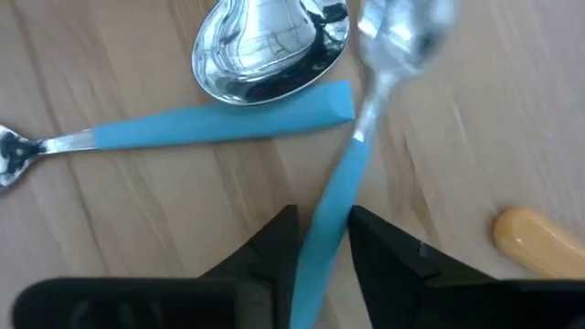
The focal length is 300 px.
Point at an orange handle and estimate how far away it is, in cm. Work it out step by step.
Location: (540, 239)
Opposite edges: (526, 267), (555, 223)
Apparent span = sqrt((555 - 526)**2 + (267 - 223)**2) = 53 px
Physical span ~ 1.8 cm
Depth = focal length * physical span / apparent span = 300 * 1.8 / 53 = 10.2 cm
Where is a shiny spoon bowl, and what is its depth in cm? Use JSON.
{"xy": [270, 46], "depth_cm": 8.7}
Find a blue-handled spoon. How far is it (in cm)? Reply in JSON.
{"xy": [343, 197], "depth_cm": 9.2}
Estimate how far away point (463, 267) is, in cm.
6.3
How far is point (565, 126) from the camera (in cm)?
10.3
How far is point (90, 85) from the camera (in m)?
0.08
